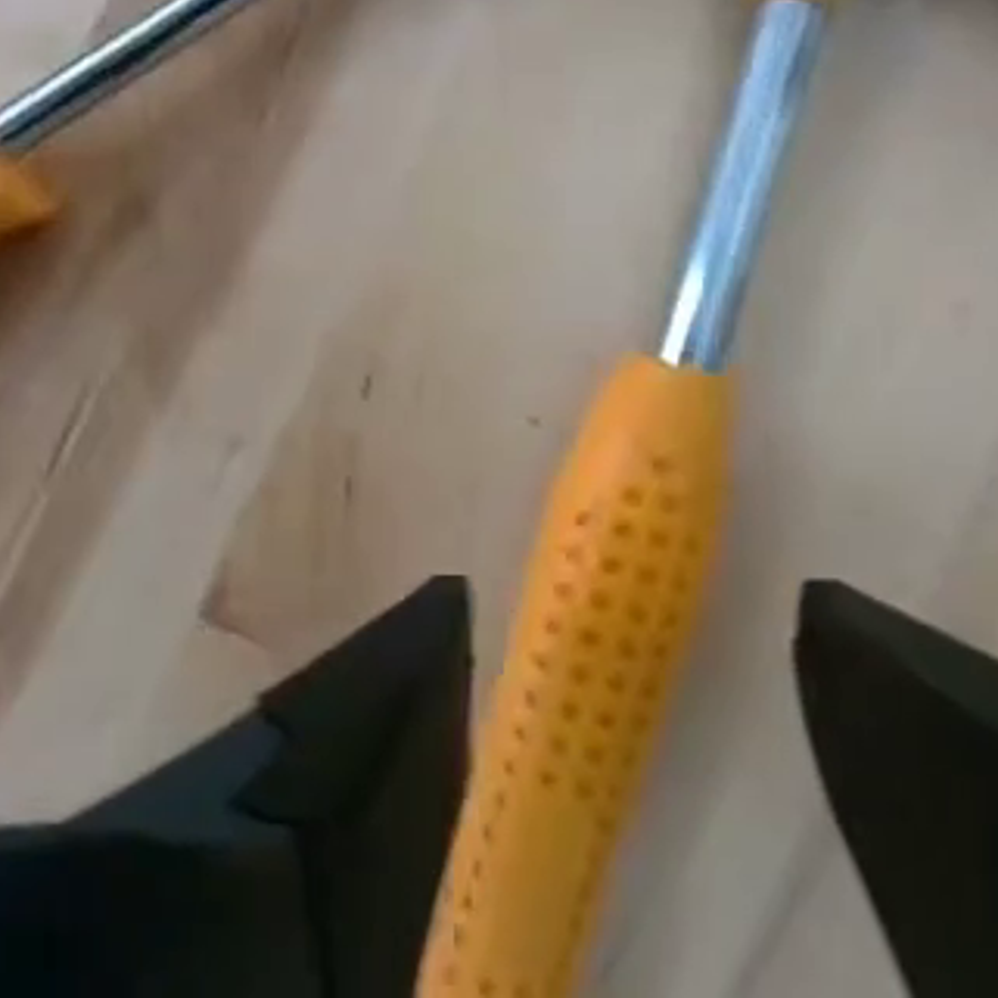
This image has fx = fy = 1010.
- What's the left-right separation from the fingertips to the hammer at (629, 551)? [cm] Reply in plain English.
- For the fingers to line up with the hammer at (629, 551), the hand should shift 0.2 cm to the left.
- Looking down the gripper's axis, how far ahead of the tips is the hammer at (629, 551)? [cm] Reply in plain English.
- Looking down the gripper's axis, the fingertips are behind the hammer at (629, 551) by 1.1 cm.
